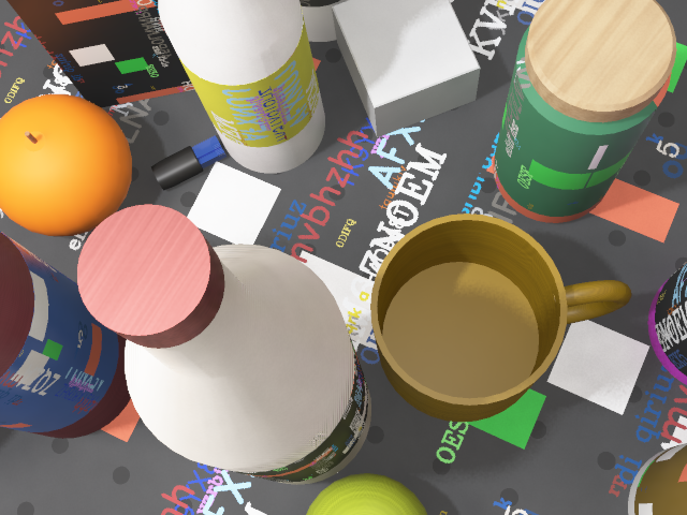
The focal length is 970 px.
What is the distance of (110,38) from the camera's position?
48.5 cm

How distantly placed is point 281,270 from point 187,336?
0.09 meters

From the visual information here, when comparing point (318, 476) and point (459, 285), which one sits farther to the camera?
point (459, 285)

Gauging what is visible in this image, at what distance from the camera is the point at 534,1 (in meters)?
0.56

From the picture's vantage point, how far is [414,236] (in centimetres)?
44.1

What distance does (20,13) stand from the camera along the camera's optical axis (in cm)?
45.0

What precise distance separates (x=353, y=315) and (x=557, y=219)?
119mm

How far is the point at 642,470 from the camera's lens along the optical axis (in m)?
0.48

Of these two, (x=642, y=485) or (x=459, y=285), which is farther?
(x=459, y=285)

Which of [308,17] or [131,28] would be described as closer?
[131,28]

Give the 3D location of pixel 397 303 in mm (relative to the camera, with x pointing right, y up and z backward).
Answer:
(29, -24, -511)

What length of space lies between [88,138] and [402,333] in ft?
0.62

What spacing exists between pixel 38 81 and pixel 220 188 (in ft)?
0.42

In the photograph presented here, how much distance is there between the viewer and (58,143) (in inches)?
18.84

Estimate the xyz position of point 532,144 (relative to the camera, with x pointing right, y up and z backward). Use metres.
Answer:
(0.084, 0.050, -0.430)

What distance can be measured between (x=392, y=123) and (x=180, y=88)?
123 millimetres

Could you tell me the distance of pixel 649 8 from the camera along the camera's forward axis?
1.267ft

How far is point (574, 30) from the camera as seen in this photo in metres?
0.39

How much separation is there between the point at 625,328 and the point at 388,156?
0.516 ft

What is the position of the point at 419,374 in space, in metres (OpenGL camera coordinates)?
(0.039, -0.061, -0.501)

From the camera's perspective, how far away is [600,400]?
1.624 feet
